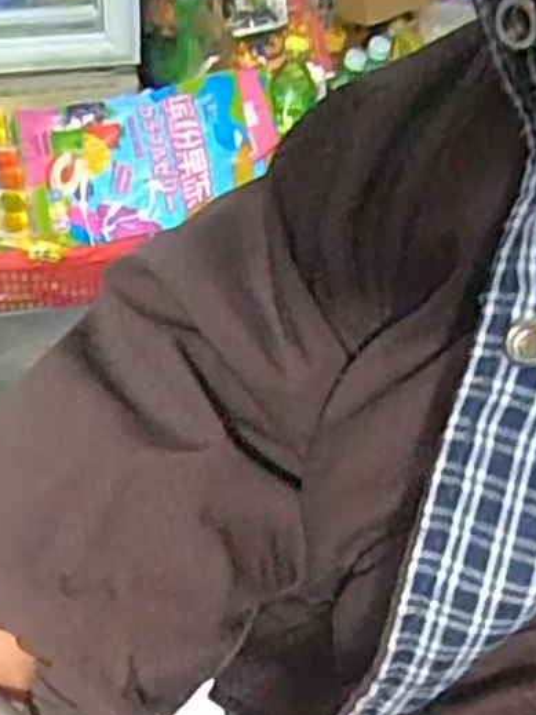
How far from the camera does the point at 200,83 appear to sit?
1.06 meters

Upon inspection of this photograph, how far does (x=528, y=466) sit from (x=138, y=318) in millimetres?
199

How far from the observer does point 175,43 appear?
1075mm

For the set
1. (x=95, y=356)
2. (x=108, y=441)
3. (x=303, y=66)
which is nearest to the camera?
(x=108, y=441)

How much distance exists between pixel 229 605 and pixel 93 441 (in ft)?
0.25

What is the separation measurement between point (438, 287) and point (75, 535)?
14.9cm

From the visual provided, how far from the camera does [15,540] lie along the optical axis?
30.8cm

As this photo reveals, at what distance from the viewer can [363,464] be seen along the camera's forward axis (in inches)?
10.91

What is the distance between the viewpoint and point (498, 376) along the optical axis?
0.21 metres

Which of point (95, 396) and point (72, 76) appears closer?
point (95, 396)

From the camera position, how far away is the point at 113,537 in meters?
0.31

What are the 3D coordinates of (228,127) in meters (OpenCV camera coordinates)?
(-0.044, -0.243, 1.056)

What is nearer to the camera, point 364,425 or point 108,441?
point 364,425

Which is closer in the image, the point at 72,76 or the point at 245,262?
the point at 245,262

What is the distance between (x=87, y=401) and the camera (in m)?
0.35

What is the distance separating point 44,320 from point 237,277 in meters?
0.78

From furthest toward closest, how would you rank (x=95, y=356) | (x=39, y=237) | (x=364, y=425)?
(x=39, y=237) > (x=95, y=356) > (x=364, y=425)

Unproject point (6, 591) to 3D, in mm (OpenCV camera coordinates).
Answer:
(-85, 76, 303)

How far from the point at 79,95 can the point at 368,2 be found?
385 millimetres

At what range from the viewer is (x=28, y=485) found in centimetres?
31.9

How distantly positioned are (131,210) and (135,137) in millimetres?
78

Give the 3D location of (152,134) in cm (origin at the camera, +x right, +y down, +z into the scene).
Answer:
(-12.4, -23.5, 104.8)

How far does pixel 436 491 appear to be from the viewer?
0.21m
